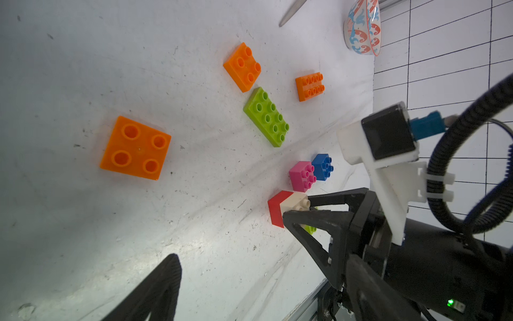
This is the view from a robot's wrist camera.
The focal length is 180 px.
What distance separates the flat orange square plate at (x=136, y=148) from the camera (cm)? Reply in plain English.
It's about 11 centimeters away.

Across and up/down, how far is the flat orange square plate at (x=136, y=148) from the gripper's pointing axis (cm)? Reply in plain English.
Move the gripper 8 centimeters left and 4 centimeters up.

